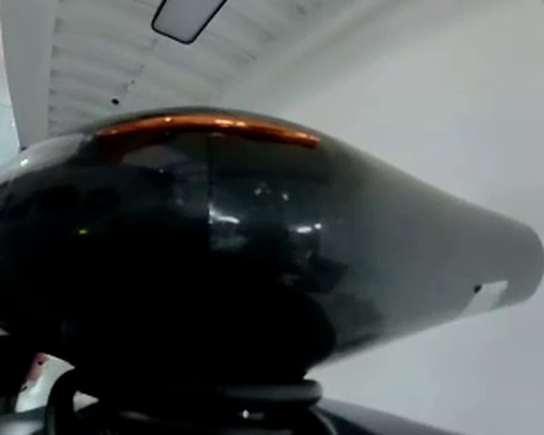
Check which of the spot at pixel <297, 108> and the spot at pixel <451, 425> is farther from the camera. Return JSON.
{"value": "spot at pixel <297, 108>"}

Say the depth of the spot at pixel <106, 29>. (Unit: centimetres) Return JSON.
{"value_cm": 110.5}

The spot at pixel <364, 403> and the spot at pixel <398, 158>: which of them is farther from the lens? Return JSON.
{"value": "spot at pixel <398, 158>"}

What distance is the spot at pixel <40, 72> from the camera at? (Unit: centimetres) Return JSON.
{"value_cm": 110.0}

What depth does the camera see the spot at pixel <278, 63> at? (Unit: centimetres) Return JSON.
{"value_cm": 126.5}

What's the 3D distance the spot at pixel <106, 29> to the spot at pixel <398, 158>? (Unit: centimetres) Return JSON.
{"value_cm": 144.3}

